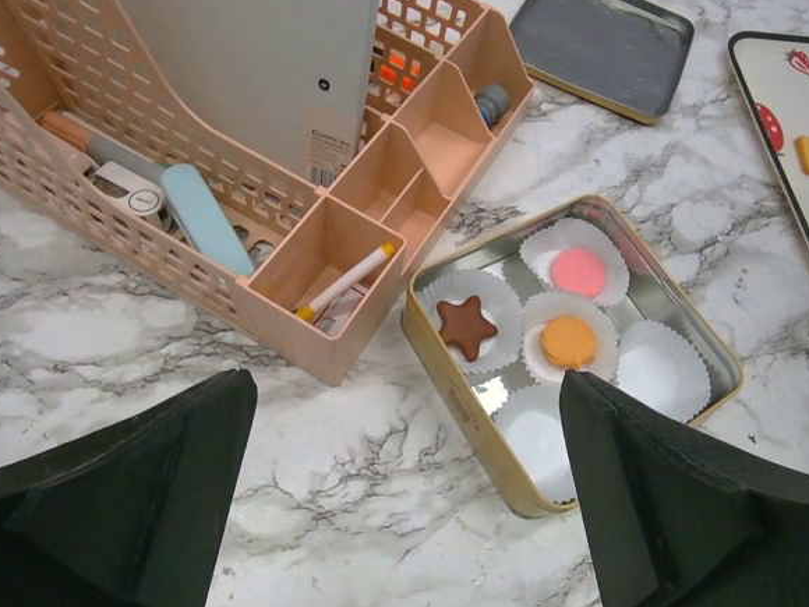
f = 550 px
Suppose a half-photo thumbnail must exclude the pink round cookie at pixel x=579, y=270. Which half, left or right, should it show?
left
After flipping this image so top swaps with bottom, is the pink round cookie at pixel x=579, y=270 on the left or right?
right
Trimming the image from the top edge downward, which of the pink round cookie at pixel x=579, y=270 or the white paper cup at pixel x=663, y=371 stays visible longer?
the white paper cup
After a quarter turn to the right, which edge would the gold tin at pixel x=656, y=297 be closer to, the bottom or top?
bottom
